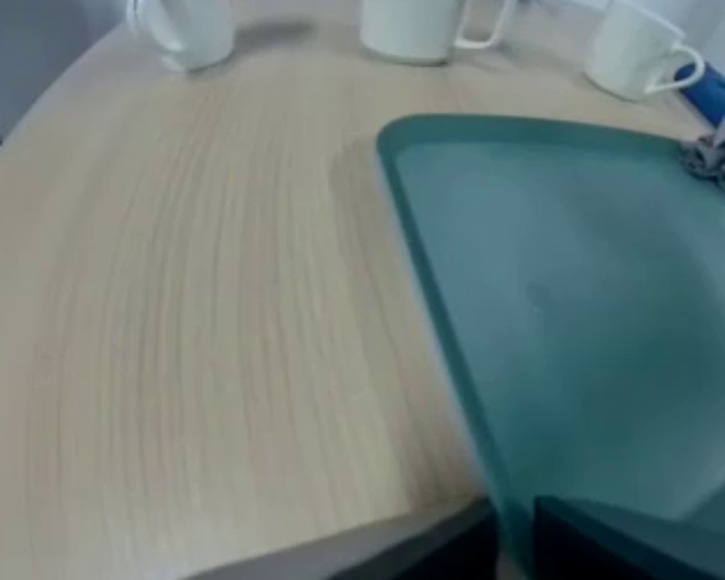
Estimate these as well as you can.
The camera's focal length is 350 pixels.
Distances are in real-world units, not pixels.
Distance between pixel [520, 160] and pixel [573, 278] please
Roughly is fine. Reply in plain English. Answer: Going straight from pixel [520, 160] to pixel [573, 278] covers 0.09 m.
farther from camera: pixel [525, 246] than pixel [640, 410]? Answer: yes
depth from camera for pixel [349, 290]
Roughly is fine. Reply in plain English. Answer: Relative to the camera, pixel [349, 290] sits at a depth of 0.14 m.
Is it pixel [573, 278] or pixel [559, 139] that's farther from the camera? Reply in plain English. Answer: Measured from the camera, the farther of pixel [573, 278] and pixel [559, 139] is pixel [559, 139].
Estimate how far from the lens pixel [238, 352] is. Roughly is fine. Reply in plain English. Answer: In this image, the depth of pixel [238, 352] is roughly 0.13 m.
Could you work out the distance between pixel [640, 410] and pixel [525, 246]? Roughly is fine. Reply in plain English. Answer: The estimated distance from pixel [525, 246] to pixel [640, 410] is 0.10 m.
